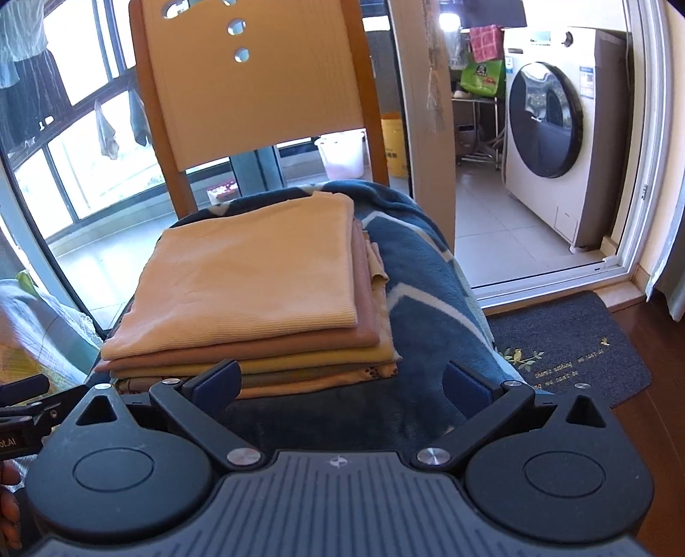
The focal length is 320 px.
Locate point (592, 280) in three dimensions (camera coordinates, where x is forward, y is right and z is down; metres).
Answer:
(0.819, 0.832, -0.040)

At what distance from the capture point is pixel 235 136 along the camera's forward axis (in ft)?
1.472

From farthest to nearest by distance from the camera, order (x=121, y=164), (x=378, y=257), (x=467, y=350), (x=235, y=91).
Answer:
(x=121, y=164) > (x=235, y=91) > (x=378, y=257) > (x=467, y=350)

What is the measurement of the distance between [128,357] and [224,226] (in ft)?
0.540

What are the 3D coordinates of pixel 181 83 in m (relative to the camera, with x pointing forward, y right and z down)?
(0.389, -0.256, -0.336)

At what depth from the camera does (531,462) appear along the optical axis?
0.049 meters

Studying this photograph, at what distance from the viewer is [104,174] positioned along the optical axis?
183.5 centimetres

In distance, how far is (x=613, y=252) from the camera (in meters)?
0.869

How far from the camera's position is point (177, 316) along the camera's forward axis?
230 millimetres

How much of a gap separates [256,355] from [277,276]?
2.52 inches

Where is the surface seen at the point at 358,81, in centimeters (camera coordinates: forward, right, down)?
(39.7, 2.6, -30.8)

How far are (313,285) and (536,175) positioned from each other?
128.3cm

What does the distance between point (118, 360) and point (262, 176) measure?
0.492m

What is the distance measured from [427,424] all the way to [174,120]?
549 mm

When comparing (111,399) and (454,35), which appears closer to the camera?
(111,399)

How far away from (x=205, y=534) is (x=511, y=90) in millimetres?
1572

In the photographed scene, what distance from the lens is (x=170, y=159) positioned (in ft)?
1.510

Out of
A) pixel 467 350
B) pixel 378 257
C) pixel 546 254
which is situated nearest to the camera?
pixel 467 350

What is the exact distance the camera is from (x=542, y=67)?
30.71 inches

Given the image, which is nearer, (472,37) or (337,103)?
(337,103)

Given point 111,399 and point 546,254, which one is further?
point 546,254

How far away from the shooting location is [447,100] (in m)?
0.470

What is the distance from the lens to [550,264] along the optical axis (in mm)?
969
